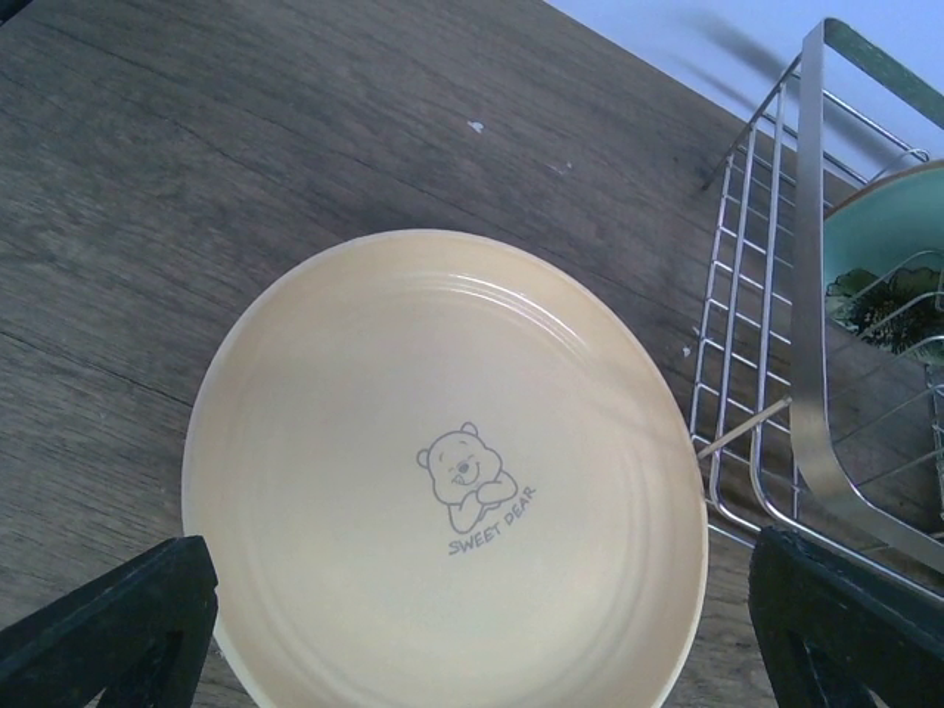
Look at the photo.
Which vertical edge of the frame is the closest one to the rack at (798,398), right or left? Return JSON.
=> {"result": "right"}
In which direction, right or left, would the rack at (798,398) travel across the frame if it were brought toward the middle? Return JSON.
=> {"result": "left"}
